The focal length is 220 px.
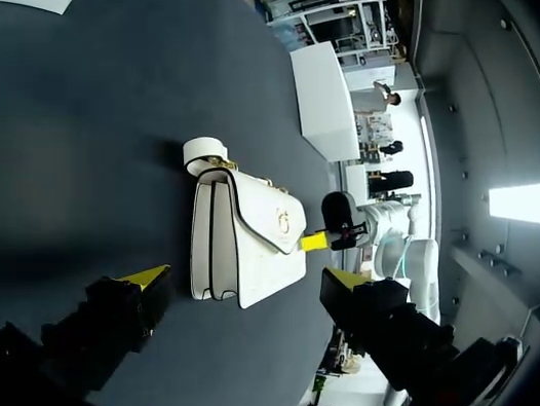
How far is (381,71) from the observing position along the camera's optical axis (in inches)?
134.34

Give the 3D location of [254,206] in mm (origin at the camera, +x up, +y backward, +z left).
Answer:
(-3, -224, 16)

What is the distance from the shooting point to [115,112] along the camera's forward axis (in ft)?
0.452

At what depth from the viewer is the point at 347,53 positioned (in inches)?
119.50

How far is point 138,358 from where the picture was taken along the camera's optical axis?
0.136 m

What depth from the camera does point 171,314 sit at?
0.183 m

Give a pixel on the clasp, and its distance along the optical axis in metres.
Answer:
[281, 221], 0.280 metres

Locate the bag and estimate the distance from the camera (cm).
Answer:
[241,244], 20.2 cm

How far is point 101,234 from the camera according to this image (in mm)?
128

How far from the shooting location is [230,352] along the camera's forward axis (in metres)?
0.260

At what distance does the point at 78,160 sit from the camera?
0.365 ft

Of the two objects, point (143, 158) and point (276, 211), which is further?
point (276, 211)

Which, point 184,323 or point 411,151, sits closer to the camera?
point 184,323

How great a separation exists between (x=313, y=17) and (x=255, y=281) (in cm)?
355.2

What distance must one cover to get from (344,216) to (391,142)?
508.6 centimetres

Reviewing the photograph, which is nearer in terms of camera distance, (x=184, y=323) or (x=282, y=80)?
(x=184, y=323)

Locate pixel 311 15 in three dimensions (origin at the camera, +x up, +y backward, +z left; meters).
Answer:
(2.722, -2.280, -0.715)

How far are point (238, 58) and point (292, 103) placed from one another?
25.9cm

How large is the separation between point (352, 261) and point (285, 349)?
1578 millimetres
